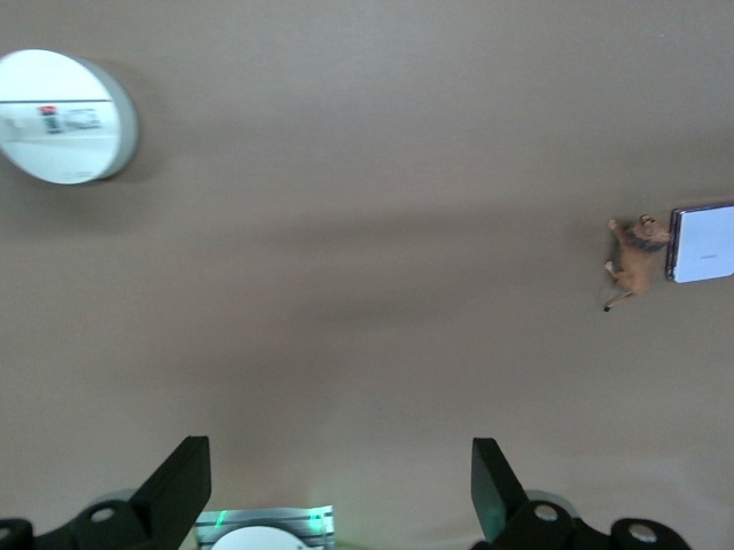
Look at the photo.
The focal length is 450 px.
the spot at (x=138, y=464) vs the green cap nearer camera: not in view
range the spot at (x=709, y=101) to the spot at (x=408, y=374) (centimetres): 44
the phone depth value (centimetres): 50
the lion statue distance from viewpoint (centimetres): 50
